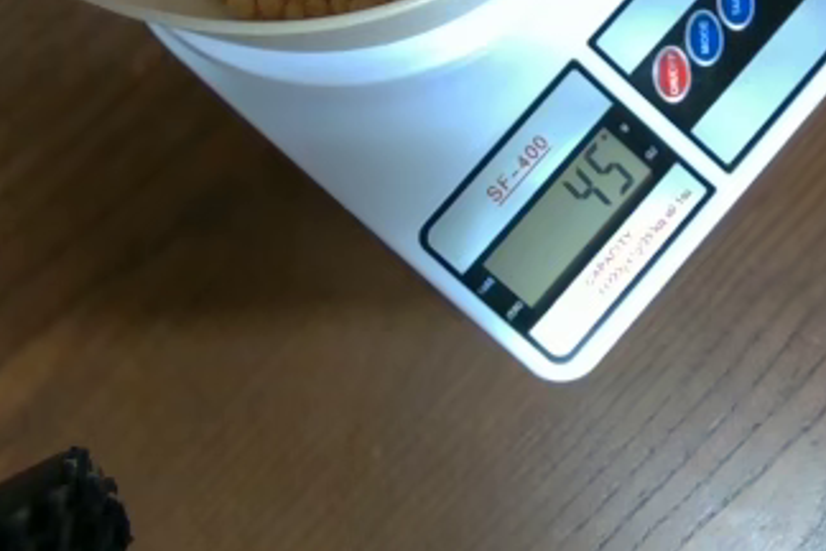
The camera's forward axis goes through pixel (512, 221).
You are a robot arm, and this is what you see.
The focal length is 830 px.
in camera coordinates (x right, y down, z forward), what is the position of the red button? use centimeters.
(4.6, -4.1, 24.2)
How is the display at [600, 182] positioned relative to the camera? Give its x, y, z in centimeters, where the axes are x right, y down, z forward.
(2.4, -1.1, 23.8)
